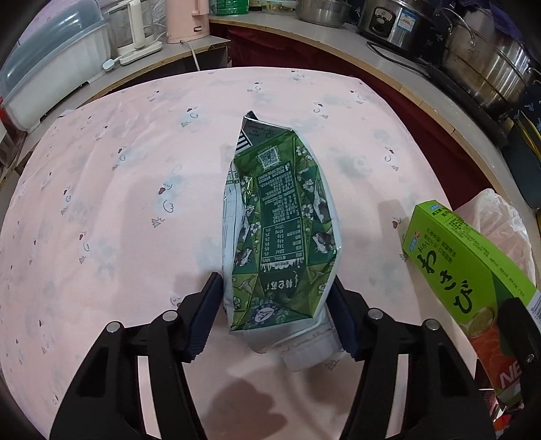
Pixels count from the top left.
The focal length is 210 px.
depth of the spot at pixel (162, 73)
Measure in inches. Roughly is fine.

15

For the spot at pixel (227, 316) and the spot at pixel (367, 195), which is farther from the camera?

spot at pixel (367, 195)

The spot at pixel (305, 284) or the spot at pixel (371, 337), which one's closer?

spot at pixel (371, 337)

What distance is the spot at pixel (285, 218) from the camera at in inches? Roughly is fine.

4

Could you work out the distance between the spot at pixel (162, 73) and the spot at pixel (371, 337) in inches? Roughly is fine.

25

